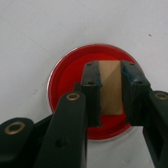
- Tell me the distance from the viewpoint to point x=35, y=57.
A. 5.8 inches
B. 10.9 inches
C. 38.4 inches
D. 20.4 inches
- A.
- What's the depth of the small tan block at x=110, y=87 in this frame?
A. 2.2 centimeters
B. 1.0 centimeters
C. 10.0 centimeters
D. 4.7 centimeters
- C.
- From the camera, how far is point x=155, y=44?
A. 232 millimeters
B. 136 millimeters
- B.
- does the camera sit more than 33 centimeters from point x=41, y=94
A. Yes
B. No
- B.
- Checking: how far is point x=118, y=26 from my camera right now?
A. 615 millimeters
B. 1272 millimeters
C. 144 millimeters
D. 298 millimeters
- C.
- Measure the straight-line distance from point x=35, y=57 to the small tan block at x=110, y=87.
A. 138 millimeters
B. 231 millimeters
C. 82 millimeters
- C.
